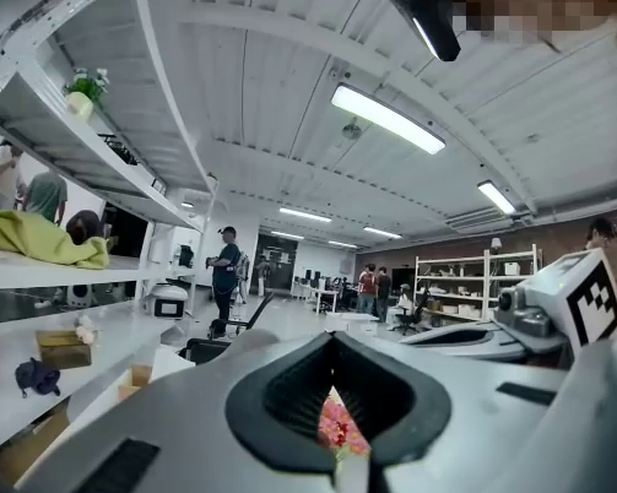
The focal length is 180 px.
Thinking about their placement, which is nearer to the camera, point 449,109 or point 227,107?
point 449,109

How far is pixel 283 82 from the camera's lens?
1492 mm

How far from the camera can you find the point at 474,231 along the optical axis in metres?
3.358

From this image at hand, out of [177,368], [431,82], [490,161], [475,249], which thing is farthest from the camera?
[475,249]

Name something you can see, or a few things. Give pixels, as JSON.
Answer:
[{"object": "pink blooms", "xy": [337, 427]}]

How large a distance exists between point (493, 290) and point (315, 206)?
449.1cm

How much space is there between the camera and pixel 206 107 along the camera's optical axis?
1.867 metres

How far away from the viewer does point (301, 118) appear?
6.429ft

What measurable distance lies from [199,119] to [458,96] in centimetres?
299.2

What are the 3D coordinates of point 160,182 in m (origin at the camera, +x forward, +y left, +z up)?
(1.673, 1.610, 0.678)

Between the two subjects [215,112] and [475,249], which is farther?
[475,249]

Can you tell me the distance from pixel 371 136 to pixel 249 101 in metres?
1.523

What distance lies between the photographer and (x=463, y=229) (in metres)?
3.480

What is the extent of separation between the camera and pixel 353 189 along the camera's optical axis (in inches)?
132.45

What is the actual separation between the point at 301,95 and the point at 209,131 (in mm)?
1578

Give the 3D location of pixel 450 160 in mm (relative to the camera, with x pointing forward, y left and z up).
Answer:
(1965, -1928, 1196)

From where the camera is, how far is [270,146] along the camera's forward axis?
2.592 m

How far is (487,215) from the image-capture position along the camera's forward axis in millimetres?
2754
